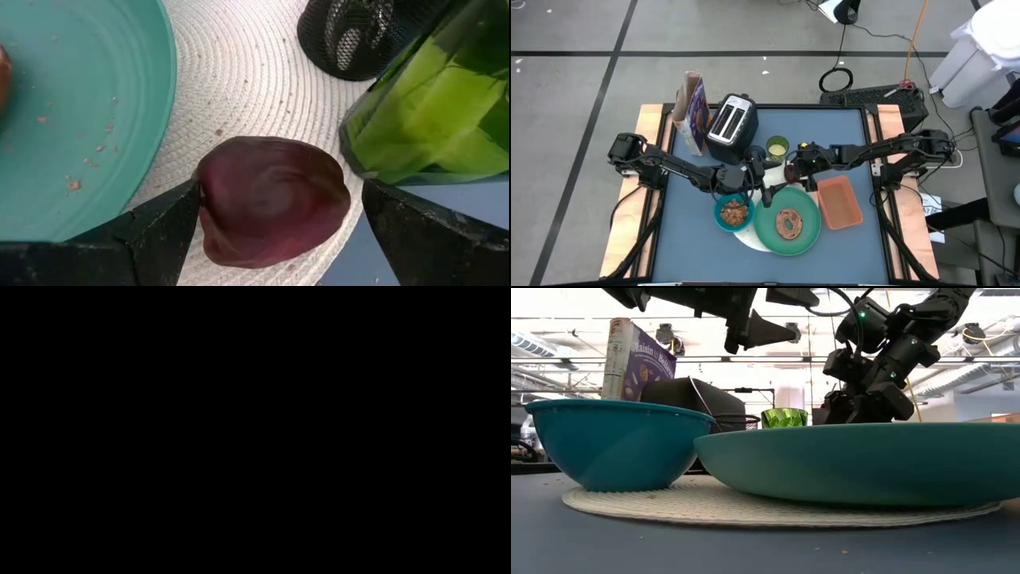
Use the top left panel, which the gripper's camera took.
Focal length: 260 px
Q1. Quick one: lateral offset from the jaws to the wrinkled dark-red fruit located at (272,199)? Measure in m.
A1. left: 0.004 m

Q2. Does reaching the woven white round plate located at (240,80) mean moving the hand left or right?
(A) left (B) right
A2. (A) left

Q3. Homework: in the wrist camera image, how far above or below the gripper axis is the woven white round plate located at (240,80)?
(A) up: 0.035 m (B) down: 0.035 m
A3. (A) up: 0.035 m

